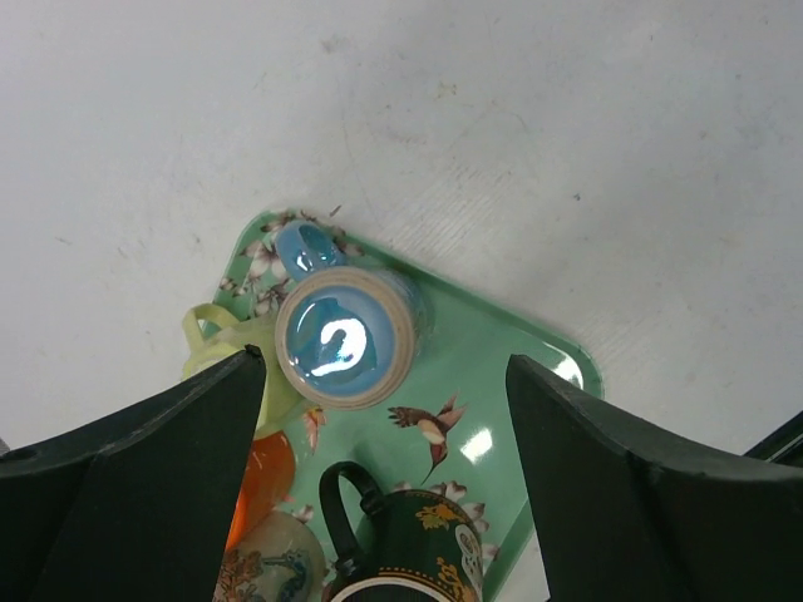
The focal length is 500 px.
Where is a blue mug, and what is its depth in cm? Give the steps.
Position in the image: (353, 322)
Edge pixels: (295, 386), (363, 268)
Size in the image = √((363 - 295)² + (386 - 268)²) = 136 px
Physical size ≈ 7.8 cm
Depth = focal length · physical size / size in the image = 500 · 7.8 / 136 = 28.7 cm
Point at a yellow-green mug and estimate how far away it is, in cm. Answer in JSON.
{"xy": [282, 401], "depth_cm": 30.6}
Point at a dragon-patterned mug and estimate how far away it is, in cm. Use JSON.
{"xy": [417, 552], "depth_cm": 30.9}
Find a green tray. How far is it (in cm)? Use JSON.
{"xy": [461, 363], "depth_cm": 37.9}
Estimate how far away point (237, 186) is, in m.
0.40
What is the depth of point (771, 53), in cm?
32.4
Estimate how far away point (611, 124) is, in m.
0.35
